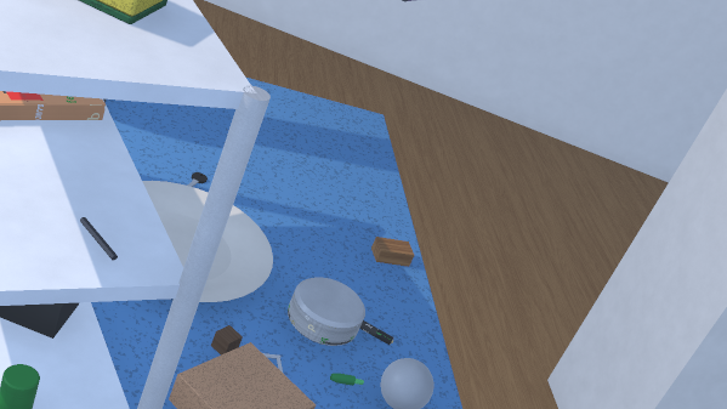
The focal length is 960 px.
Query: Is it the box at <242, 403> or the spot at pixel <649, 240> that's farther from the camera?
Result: the spot at pixel <649, 240>
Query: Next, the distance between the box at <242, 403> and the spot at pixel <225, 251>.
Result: 279 millimetres
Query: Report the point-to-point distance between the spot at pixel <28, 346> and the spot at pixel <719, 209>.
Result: 1774 millimetres
